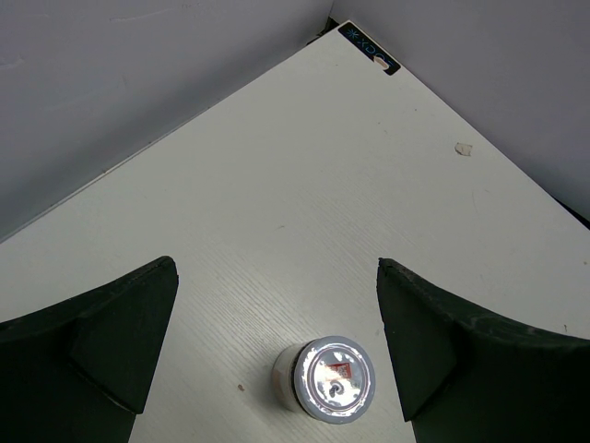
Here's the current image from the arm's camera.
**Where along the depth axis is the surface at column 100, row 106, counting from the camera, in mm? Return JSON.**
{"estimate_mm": 349}

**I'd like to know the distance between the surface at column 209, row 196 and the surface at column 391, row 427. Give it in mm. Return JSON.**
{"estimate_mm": 301}

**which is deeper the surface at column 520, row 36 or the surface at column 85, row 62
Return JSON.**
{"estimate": "surface at column 520, row 36"}

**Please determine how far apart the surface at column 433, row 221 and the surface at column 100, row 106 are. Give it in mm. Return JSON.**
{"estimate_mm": 400}

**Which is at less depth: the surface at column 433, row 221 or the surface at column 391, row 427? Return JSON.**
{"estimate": "surface at column 391, row 427"}

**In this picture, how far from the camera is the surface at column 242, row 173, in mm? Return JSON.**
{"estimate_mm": 418}

